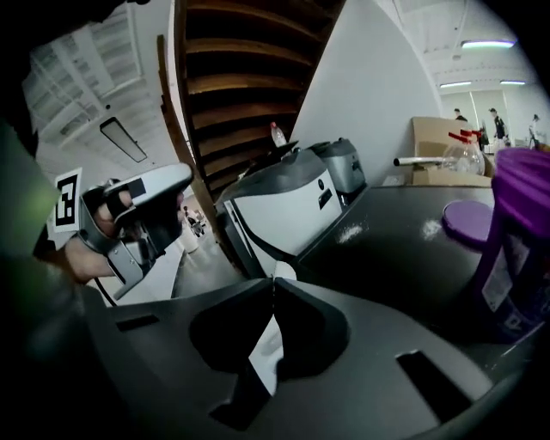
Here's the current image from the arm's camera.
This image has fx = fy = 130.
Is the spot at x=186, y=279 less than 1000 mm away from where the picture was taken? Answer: No.
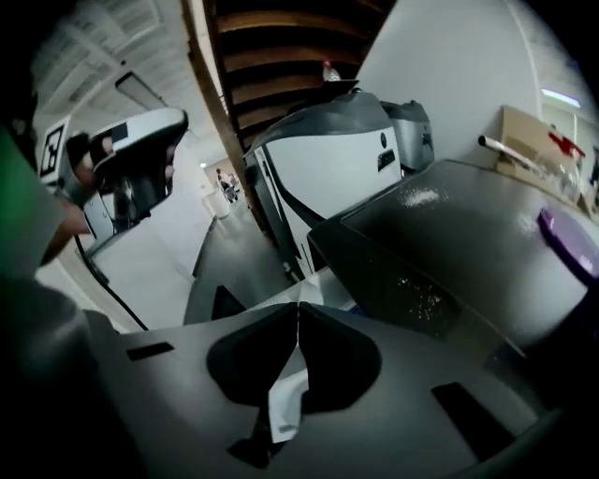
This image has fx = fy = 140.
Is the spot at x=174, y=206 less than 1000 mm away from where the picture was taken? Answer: No.
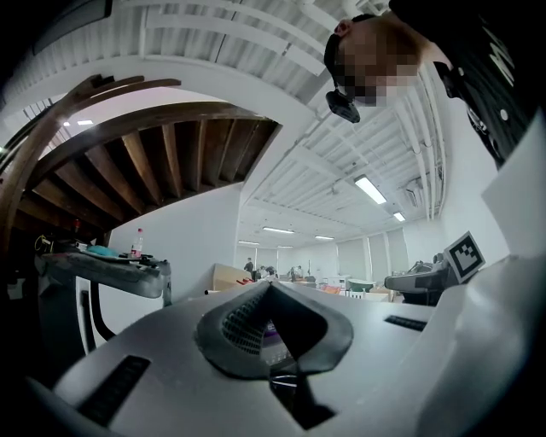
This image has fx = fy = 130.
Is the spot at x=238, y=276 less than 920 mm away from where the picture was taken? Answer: No.
